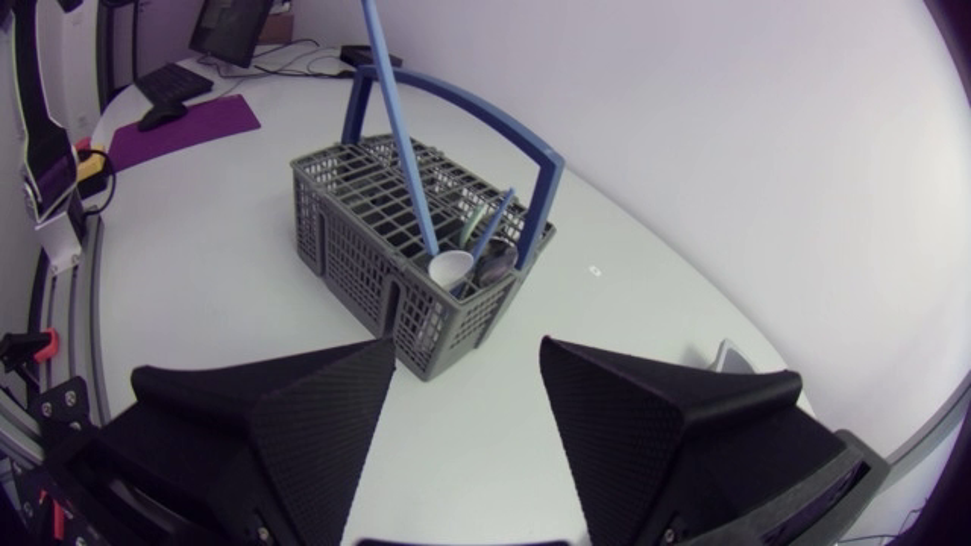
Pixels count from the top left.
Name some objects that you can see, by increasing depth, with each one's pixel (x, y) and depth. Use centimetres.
gray plastic cutlery basket: [357, 228]; 25.0 cm
brown cardboard box: [278, 29]; 156.2 cm

